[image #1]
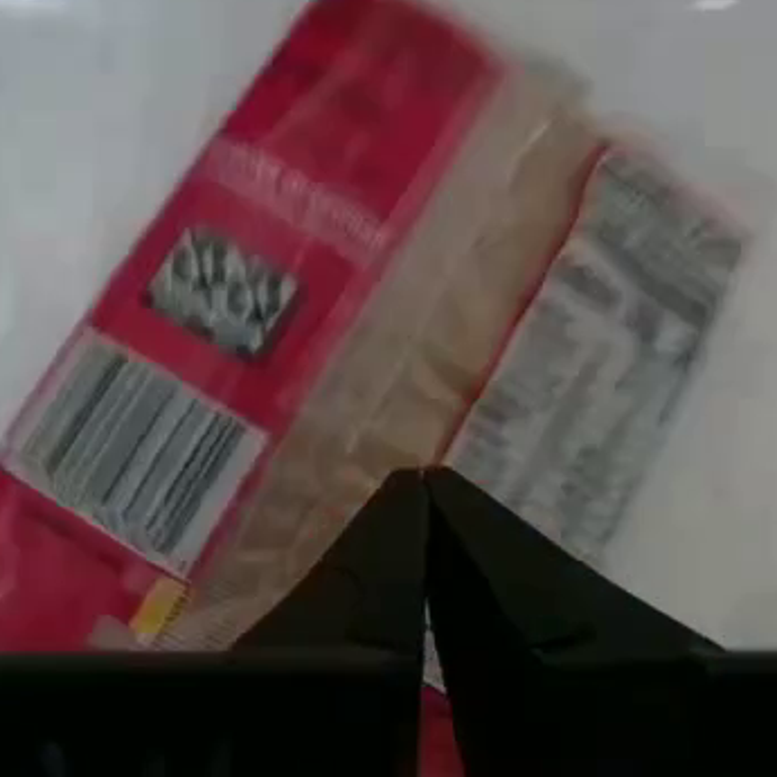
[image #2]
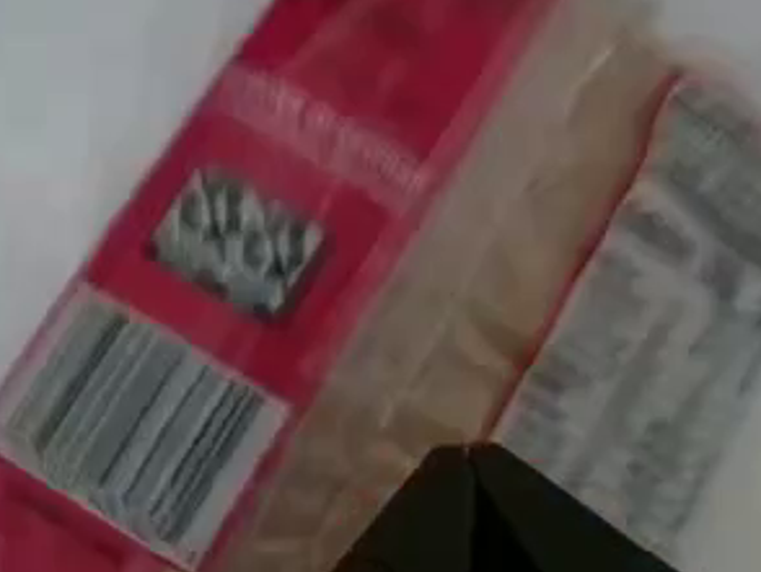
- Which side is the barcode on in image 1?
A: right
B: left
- B
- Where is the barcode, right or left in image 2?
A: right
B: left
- B
